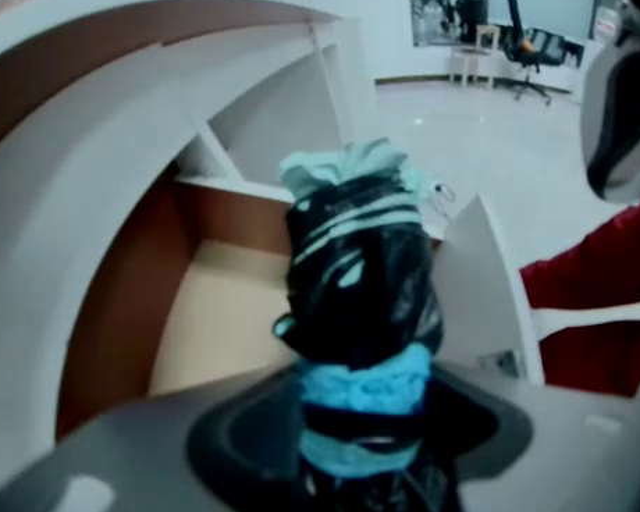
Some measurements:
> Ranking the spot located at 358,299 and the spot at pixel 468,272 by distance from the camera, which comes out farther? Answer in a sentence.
Seen from the camera, of the spot located at 358,299 and the spot at pixel 468,272 the further one is the spot at pixel 468,272.
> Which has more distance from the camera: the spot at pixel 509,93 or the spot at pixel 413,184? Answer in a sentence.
Checking the spot at pixel 413,184 against the spot at pixel 509,93, the farther from the camera turns out to be the spot at pixel 509,93.
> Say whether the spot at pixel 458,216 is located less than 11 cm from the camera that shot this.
Nope.
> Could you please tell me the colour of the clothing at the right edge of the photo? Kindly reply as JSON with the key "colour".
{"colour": "red"}
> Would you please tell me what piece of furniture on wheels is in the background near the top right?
An office chair
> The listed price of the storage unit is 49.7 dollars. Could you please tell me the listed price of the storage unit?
49.7 dollars
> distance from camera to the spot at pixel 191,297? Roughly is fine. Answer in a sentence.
The spot at pixel 191,297 appears at a camera distance of 22 cm.
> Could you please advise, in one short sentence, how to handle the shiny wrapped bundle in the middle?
Grip it gently but firmly so the thin wrapping doesn't slip or tear.
